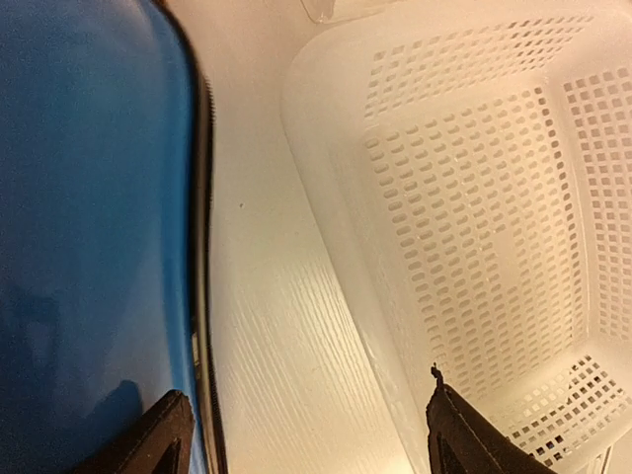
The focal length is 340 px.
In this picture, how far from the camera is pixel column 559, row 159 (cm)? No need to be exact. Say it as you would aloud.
twenty-four centimetres

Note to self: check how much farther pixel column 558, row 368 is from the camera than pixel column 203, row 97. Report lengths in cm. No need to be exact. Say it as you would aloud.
four centimetres

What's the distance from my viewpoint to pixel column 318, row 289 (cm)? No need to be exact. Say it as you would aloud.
twenty-five centimetres

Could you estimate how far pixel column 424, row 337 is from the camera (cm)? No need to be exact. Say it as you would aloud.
twenty-six centimetres

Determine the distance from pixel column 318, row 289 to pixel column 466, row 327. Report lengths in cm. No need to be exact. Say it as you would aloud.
thirteen centimetres

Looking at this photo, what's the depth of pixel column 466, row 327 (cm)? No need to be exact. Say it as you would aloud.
twenty-six centimetres

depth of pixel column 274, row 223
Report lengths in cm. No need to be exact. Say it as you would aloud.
twenty-four centimetres

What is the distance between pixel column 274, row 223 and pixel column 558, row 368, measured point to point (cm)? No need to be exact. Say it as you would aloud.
thirty-two centimetres

